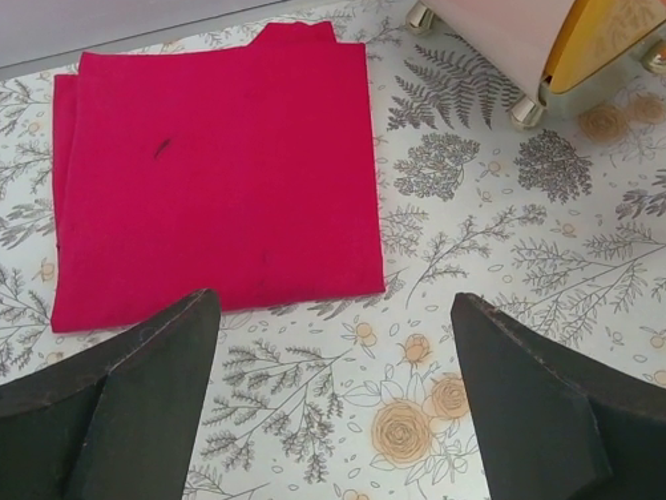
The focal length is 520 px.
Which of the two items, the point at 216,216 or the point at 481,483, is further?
the point at 216,216

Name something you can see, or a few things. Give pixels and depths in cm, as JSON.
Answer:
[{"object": "red cloth", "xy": [217, 169], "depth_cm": 39.5}, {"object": "yellow drawer", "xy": [609, 29], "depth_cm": 27.9}]

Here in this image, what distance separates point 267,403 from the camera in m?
0.35

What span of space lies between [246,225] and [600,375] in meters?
0.31

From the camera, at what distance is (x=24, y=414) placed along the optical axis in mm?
63

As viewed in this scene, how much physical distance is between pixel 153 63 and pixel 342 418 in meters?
0.32

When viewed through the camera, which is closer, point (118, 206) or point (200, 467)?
point (200, 467)

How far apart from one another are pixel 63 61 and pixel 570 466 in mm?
523

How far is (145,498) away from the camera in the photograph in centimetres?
9.7

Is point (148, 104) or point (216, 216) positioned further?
point (148, 104)

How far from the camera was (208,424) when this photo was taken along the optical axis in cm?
35.2

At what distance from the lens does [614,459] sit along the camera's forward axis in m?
0.06

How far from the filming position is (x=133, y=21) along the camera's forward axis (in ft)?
1.55

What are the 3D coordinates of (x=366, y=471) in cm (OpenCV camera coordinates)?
(2.2, 14.2, 33.7)

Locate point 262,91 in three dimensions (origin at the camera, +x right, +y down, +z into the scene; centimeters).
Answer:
(-5.7, -12.8, 41.9)

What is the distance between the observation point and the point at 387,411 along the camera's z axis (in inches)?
13.72

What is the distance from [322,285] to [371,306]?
0.04 m

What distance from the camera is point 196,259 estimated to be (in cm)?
37.3
